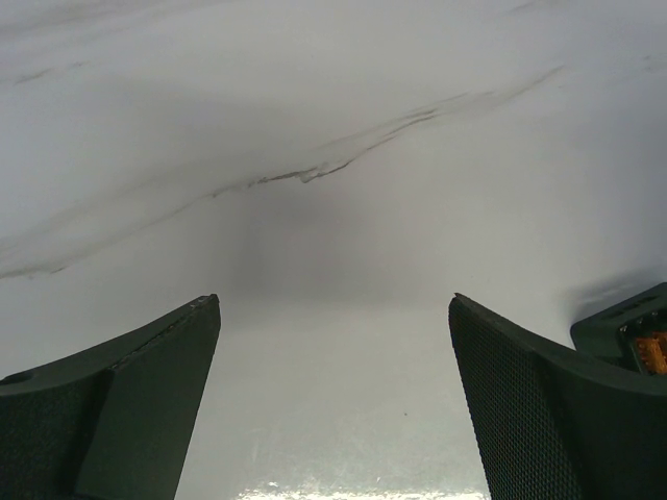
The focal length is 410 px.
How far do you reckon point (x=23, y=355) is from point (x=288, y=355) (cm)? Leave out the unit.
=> 12.6
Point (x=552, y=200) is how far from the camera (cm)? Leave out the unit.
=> 25.7
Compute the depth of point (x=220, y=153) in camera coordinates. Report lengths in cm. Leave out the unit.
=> 22.1
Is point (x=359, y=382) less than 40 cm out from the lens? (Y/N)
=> Y
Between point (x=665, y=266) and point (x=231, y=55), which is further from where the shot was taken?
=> point (x=665, y=266)
